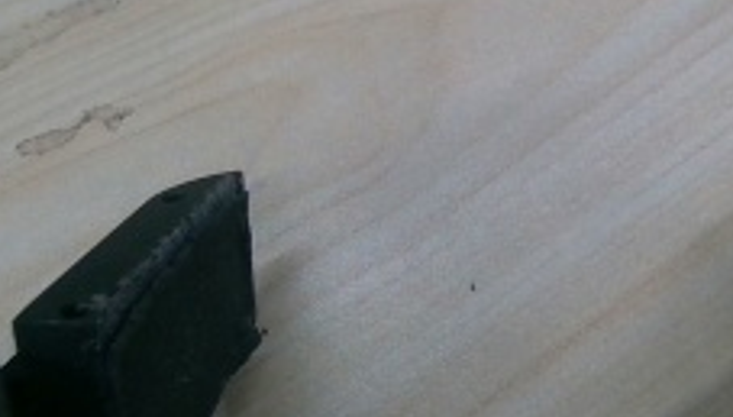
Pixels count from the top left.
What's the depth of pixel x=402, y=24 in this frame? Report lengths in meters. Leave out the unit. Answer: 0.134
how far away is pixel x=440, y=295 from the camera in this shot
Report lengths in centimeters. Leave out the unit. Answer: 11.2
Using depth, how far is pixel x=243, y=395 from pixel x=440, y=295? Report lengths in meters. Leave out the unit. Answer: 0.033
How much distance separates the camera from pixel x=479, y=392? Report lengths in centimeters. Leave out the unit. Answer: 10.5
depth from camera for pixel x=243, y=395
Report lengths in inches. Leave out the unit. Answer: 4.3
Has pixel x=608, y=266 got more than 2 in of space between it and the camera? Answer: Yes
